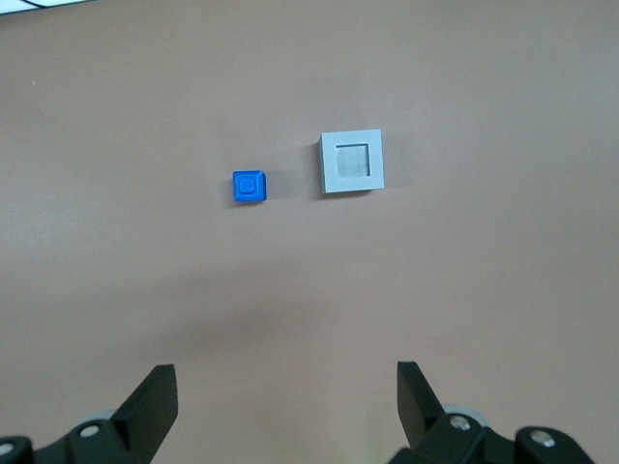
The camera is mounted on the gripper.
Q1. From where the camera sits, does the spot at pixel [382, 182] lie nearer than the spot at pixel [328, 420]?
[A] Yes
[B] No
A1. [A]

